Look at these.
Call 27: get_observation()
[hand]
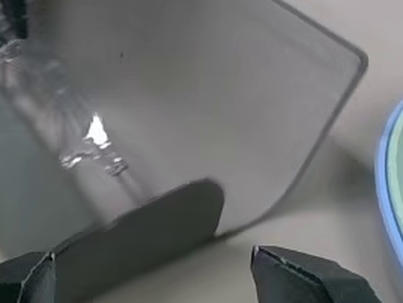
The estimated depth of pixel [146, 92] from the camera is 21.0 centimeters.
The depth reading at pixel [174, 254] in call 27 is 16.2 centimeters.
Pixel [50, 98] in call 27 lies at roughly 20.0 centimeters from the camera.
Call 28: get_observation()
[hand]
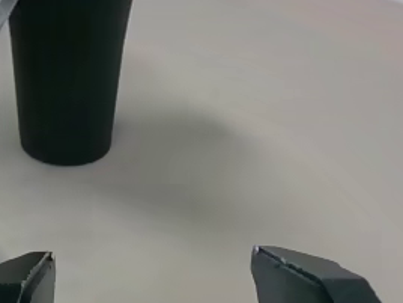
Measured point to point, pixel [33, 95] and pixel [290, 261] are 26.5 centimeters apart.
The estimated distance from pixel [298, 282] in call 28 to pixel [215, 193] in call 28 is 26.3 centimeters.
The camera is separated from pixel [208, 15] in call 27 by 20.8 centimeters.
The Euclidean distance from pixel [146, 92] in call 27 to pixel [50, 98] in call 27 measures 3.4 centimeters.
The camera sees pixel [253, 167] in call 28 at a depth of 38.2 centimeters.
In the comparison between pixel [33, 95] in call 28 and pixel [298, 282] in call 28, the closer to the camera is pixel [298, 282] in call 28.
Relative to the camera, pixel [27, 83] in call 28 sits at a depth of 32.7 centimeters.
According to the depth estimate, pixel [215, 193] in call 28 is 34.8 centimeters from the camera.
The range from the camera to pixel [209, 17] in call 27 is 20.8 centimeters.
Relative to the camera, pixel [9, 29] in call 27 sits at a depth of 18.8 centimeters.
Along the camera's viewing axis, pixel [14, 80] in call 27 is 20.1 centimeters out.
